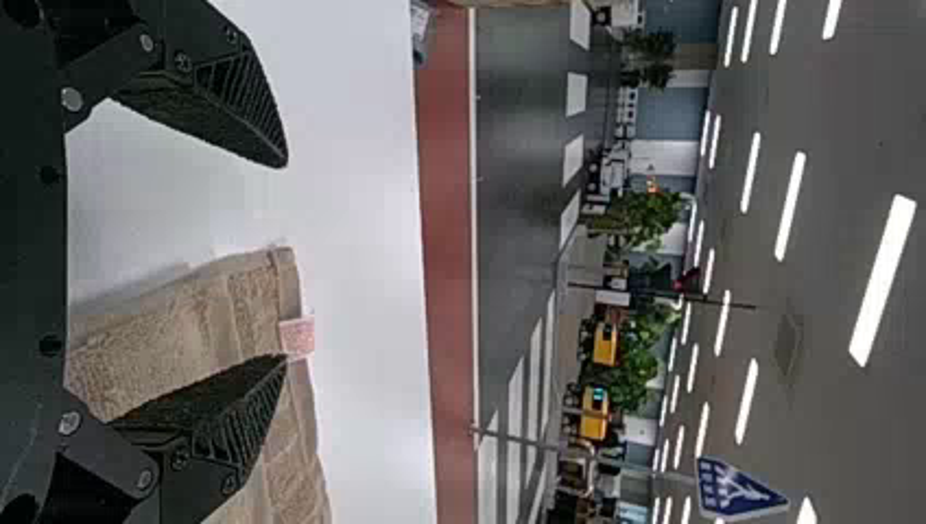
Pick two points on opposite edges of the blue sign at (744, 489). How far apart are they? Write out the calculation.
Actual span ≈ 43.0 cm
Opposite edges: (699, 489), (772, 489)
Span in the image = 772 − 699 = 73 px
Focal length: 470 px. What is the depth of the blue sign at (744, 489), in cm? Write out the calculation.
Distance from the camera = focal length × actual span ÷ span in the image = 470 × 43.0 ÷ 73 = 276.8 cm
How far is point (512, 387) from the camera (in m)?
4.734
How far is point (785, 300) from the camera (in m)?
5.329
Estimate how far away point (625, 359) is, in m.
10.999
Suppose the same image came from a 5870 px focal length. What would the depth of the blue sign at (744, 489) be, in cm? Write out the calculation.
Distance from the camera = focal length × actual span ÷ span in the image = 5870 × 43.0 ÷ 73 = 3457.7 cm
